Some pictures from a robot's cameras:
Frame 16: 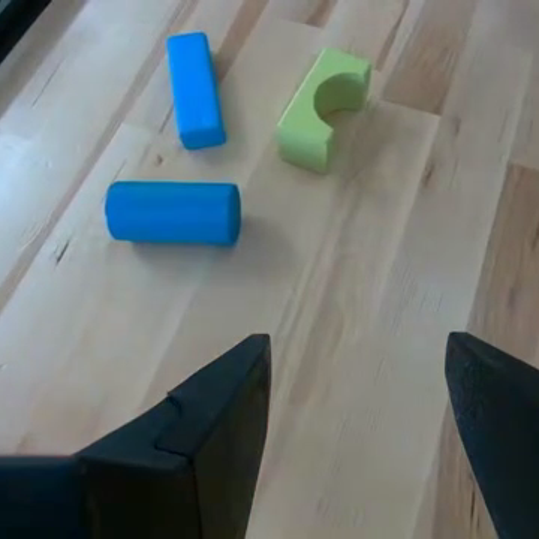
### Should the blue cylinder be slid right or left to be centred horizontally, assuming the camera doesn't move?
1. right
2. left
1. right

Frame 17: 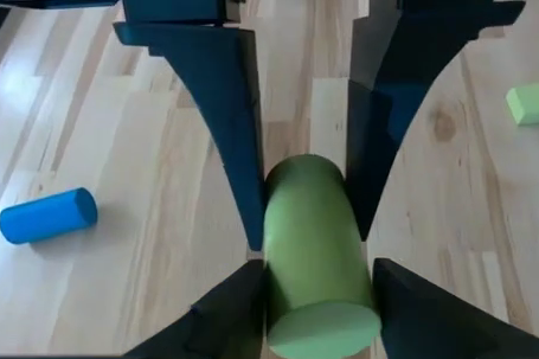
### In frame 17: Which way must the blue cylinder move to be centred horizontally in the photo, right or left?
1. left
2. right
2. right

